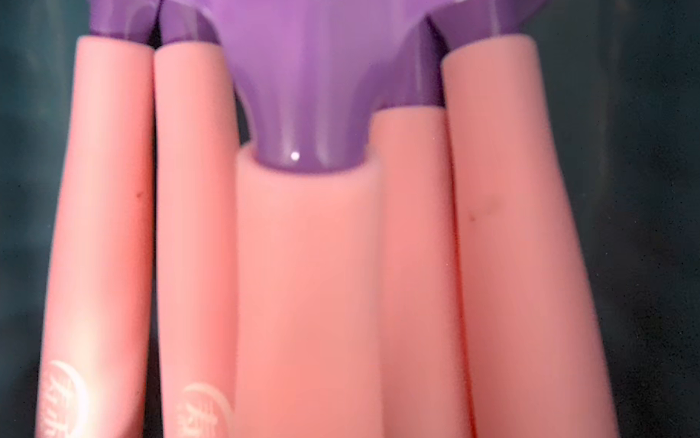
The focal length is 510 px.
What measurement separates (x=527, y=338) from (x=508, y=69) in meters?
0.044

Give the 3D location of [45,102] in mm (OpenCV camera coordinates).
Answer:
(-77, -28, 122)

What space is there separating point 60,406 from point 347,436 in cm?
6.6

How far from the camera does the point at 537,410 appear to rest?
0.298 ft

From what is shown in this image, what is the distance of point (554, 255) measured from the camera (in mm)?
92

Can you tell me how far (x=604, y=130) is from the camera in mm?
109

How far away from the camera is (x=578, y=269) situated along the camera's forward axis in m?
0.094

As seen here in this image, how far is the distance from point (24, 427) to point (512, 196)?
122 mm

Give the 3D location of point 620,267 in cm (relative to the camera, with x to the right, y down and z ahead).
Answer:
(5.4, 0.9, 11.0)

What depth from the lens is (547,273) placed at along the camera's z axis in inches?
3.59

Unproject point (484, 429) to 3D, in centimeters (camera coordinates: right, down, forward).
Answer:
(2.3, 3.5, 9.7)

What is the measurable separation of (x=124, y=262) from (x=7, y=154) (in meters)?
0.043

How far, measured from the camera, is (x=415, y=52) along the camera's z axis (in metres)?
0.100

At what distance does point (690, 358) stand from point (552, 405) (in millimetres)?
26

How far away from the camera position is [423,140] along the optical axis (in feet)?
0.327

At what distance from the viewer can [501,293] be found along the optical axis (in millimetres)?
93

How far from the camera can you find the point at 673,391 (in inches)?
3.88
